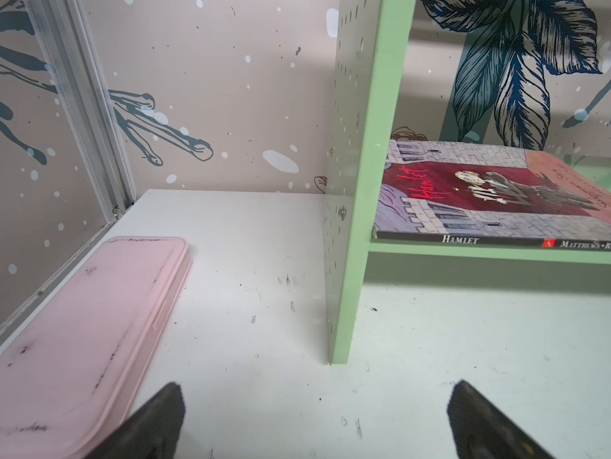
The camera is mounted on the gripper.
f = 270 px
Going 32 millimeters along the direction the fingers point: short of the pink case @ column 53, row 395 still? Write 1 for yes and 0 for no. 1
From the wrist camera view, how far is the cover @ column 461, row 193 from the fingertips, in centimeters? 16.0 centimeters
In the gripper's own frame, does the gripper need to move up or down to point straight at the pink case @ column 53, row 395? down
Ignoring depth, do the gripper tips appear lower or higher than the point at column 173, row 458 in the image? higher
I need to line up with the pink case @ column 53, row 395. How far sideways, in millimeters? 162 millimeters left
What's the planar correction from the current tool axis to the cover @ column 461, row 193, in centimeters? 10.2 centimeters right and 2.8 centimeters up
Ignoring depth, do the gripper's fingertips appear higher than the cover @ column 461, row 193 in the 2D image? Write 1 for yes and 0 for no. 0
